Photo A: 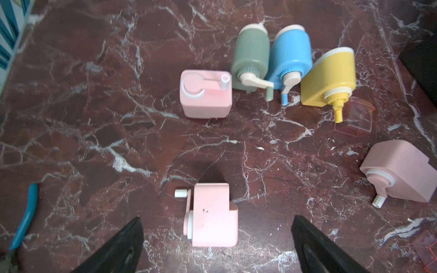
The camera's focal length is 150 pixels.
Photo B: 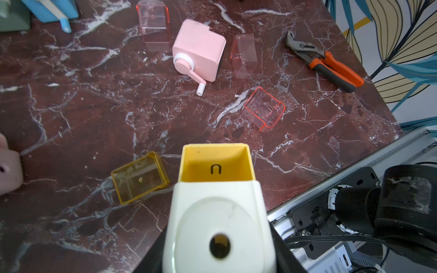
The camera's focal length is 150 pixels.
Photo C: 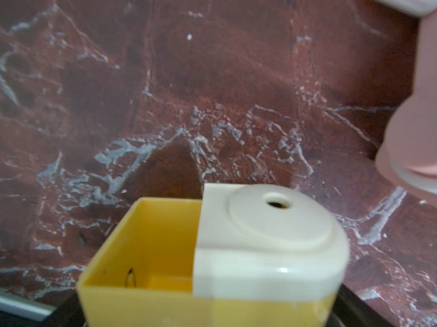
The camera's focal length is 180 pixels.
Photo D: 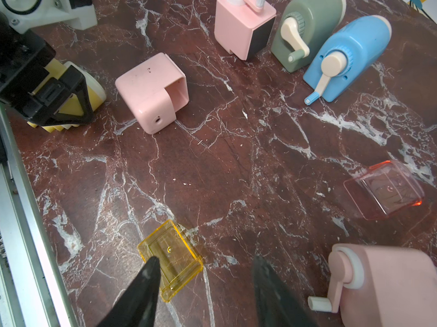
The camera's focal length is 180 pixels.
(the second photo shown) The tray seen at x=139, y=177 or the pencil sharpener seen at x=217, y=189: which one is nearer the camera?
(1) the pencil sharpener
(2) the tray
(1)
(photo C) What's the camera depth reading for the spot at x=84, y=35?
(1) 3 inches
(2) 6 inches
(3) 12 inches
(1)
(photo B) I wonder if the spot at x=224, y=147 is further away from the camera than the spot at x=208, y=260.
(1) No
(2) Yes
(2)
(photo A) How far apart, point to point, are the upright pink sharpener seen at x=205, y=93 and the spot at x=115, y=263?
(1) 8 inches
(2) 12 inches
(1)
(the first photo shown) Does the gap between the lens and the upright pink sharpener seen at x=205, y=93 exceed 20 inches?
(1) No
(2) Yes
(1)
